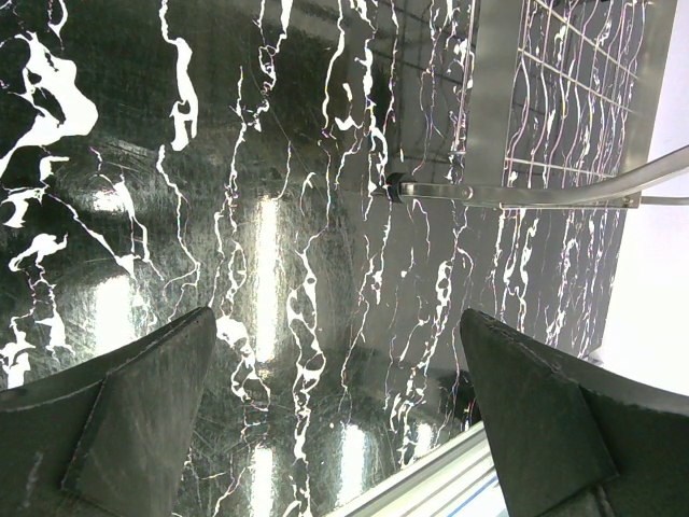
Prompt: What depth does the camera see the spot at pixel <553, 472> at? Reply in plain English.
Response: Around 3.3 inches.

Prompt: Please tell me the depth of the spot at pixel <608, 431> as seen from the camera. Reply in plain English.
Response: 2.7 inches.

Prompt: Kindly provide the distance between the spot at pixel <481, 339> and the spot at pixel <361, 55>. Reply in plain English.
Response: Best guess: 8.7 inches.

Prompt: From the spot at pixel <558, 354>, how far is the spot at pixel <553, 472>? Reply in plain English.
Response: That's roughly 1.0 inches.

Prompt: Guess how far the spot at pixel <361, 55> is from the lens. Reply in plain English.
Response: 10.9 inches, roughly.

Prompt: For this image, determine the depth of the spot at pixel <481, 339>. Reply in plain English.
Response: The depth is 5.1 inches.

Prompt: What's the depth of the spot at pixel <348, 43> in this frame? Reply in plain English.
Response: I'd say 10.6 inches.

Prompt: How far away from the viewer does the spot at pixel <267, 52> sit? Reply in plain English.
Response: Approximately 9.1 inches.

